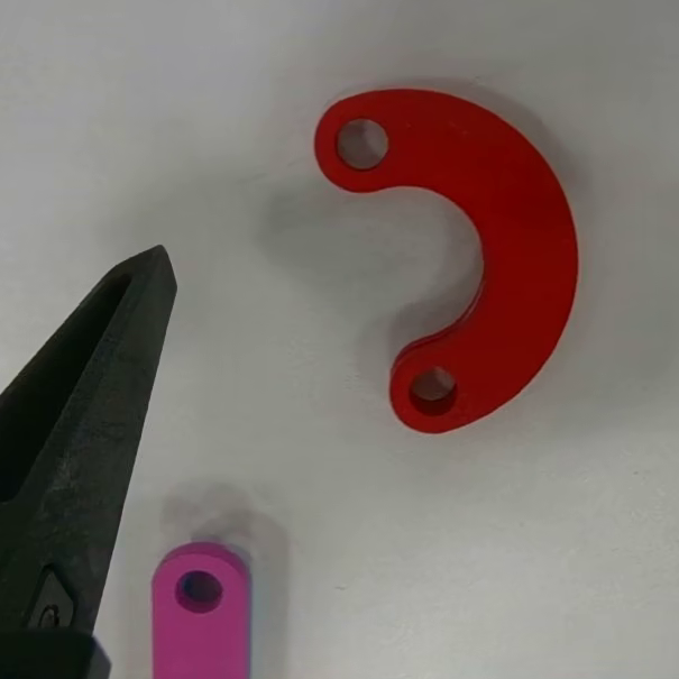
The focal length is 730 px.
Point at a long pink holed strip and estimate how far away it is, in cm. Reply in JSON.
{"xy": [201, 576], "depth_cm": 15.5}
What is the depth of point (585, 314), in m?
0.153
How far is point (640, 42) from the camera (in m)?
0.143
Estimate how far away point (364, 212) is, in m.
0.147
